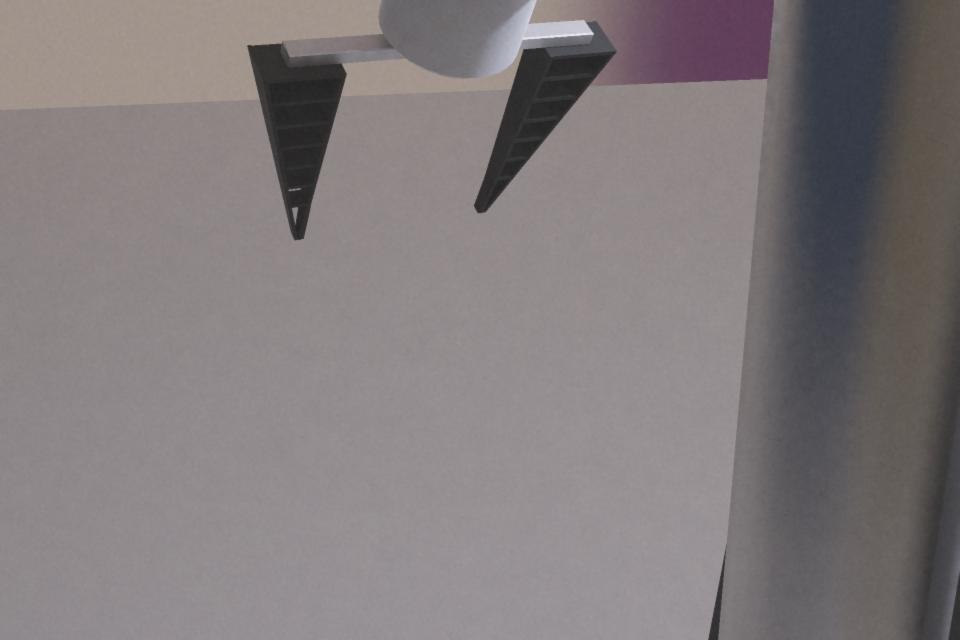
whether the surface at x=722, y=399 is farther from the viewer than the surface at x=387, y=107 nope
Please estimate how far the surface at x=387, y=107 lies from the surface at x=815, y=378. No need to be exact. I'd say 15ft.
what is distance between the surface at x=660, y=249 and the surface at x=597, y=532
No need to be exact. That's roughly 5ft.
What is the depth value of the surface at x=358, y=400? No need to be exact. The surface at x=358, y=400 sits about 9ft away.
